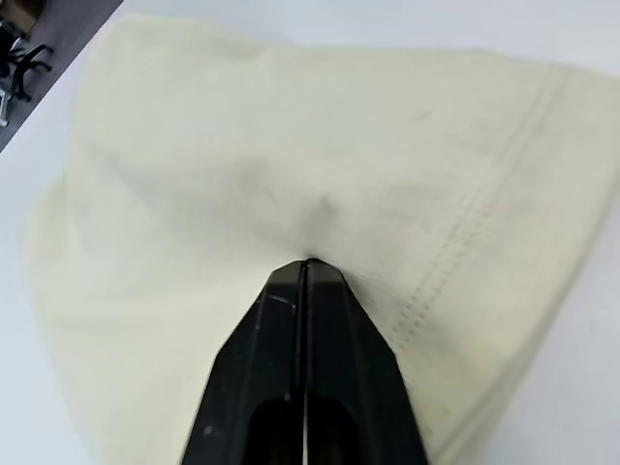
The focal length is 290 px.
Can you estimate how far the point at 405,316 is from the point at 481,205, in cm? 3.5
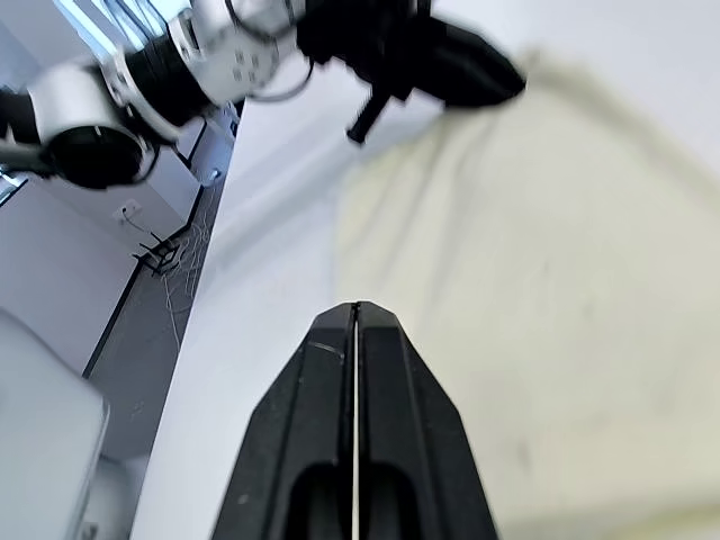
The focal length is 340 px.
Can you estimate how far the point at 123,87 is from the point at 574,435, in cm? 36.0
